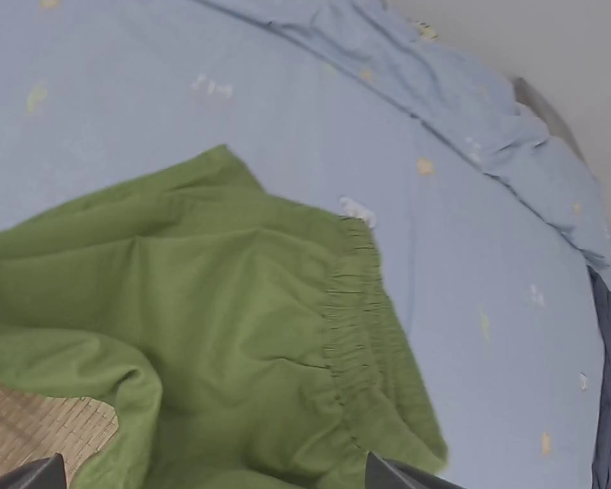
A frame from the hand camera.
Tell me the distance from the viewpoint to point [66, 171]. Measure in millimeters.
248

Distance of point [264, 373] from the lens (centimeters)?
19.6

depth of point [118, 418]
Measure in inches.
4.9

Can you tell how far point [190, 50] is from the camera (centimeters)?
40.3

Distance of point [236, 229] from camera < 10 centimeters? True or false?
False.

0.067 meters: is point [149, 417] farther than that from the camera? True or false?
True.

